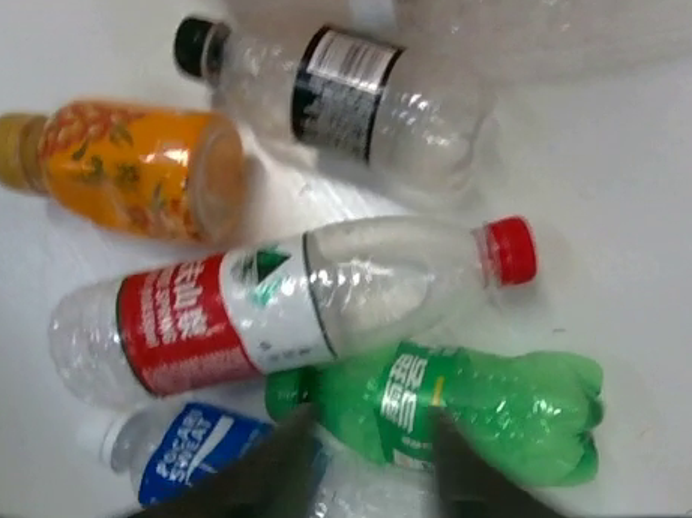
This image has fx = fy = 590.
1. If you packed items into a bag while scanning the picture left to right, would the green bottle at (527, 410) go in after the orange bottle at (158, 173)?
Yes
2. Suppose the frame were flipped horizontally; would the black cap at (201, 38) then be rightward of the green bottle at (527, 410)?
Yes
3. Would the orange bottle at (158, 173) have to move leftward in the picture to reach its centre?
No
